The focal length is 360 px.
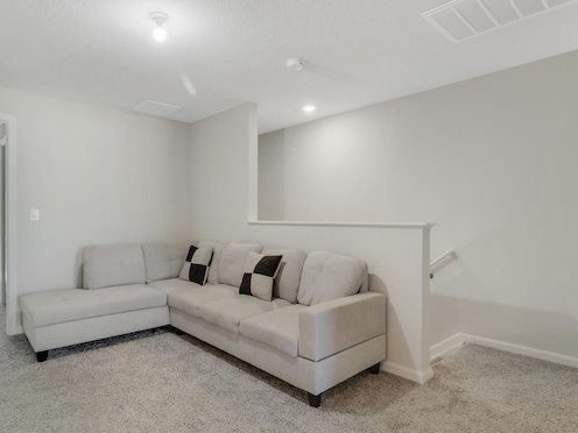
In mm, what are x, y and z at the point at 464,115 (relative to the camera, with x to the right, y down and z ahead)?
(1599, -923, 3458)

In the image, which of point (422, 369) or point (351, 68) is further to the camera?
point (351, 68)

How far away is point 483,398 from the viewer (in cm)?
231

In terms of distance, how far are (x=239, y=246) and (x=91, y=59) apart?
2057mm

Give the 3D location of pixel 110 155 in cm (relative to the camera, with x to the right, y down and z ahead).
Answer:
(-205, -70, 393)

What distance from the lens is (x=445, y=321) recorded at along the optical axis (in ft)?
11.5

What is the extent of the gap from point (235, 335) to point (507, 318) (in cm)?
237

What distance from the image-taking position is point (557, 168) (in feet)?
9.83

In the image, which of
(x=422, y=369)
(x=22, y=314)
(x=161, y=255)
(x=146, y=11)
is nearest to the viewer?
(x=146, y=11)

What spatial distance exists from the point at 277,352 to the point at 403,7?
7.45 feet

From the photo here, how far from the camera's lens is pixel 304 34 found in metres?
2.50

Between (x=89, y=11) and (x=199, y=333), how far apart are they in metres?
2.46

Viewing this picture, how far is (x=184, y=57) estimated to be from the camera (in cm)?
275

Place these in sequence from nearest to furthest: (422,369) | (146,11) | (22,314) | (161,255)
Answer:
(146,11)
(422,369)
(22,314)
(161,255)

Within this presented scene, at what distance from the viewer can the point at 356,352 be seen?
2379 mm

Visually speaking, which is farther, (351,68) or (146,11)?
(351,68)

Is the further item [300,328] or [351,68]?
[351,68]

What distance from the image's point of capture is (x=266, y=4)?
6.97ft

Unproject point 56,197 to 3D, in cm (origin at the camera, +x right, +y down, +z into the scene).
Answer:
(-243, -20, 353)

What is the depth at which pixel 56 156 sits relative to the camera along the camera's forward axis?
3528 mm

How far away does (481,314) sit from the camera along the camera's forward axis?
11.0 ft

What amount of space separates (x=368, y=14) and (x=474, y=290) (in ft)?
8.36

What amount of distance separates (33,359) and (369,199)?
11.7 feet
